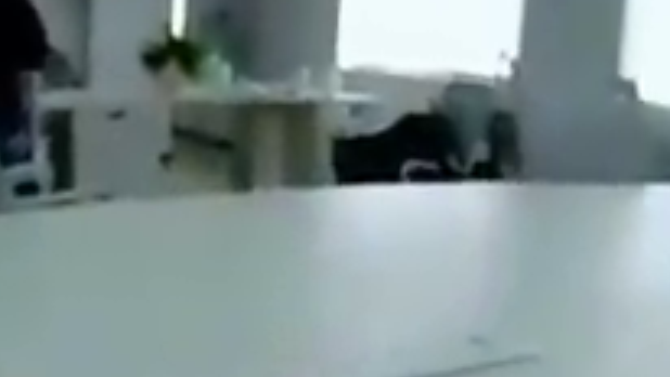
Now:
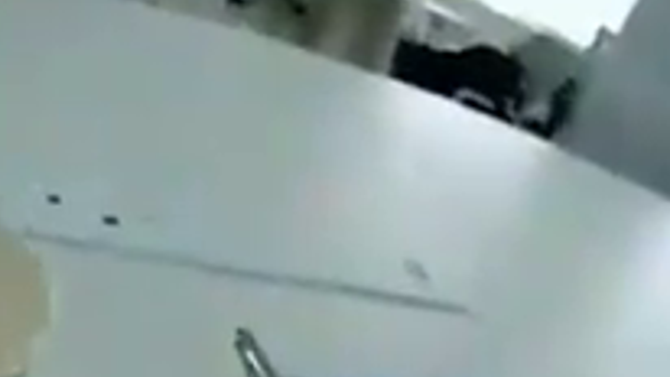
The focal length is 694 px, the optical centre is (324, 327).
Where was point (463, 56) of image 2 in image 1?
[394, 132]
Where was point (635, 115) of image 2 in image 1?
[569, 120]
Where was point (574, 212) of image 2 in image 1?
[562, 236]
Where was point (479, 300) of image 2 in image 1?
[530, 341]
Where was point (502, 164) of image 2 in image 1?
[486, 220]
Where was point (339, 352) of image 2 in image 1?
out of view
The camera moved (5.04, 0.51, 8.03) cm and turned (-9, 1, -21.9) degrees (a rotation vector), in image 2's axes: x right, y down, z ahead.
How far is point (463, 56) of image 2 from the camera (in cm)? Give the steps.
In image 1: (394, 132)
Lens distortion: too large to triangulate
Depth ≈ 236.1 cm
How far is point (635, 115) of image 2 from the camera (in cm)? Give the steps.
In image 1: (569, 120)
Lens distortion: too large to triangulate
Depth ≈ 130.6 cm
